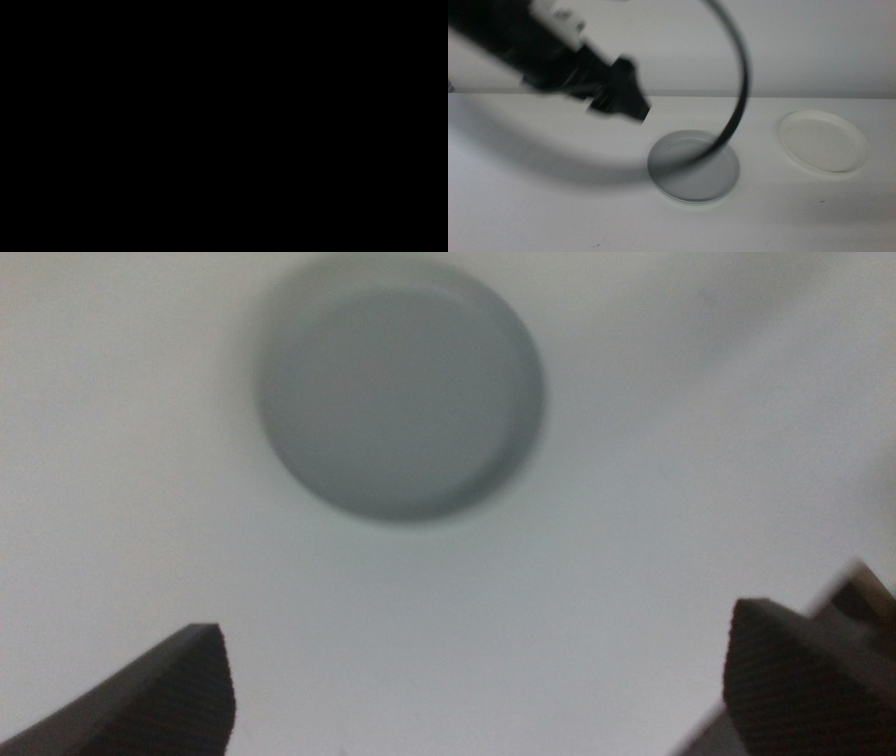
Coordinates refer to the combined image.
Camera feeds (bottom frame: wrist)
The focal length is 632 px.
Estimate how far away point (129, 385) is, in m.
0.384
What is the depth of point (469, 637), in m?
0.392
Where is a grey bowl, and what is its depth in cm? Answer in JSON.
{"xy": [400, 385], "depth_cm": 41.3}
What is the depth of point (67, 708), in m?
0.088
